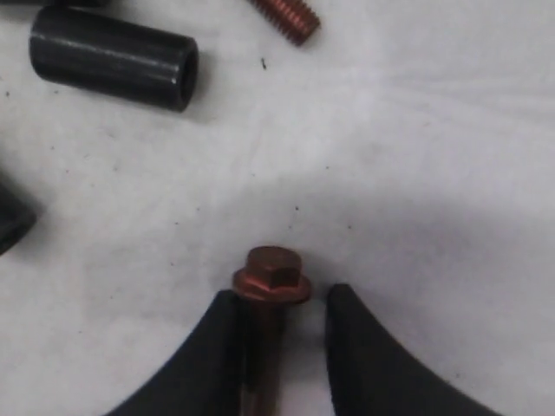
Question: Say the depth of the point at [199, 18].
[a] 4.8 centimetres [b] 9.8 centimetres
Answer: b

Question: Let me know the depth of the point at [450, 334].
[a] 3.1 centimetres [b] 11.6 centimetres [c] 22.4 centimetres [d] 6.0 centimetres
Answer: b

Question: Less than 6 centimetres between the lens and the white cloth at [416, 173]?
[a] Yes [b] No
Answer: b

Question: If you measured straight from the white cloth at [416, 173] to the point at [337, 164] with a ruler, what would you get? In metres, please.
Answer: 0.020 metres

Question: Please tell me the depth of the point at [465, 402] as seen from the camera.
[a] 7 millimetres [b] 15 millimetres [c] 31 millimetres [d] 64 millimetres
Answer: d

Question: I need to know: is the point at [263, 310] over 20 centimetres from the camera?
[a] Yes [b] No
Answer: b

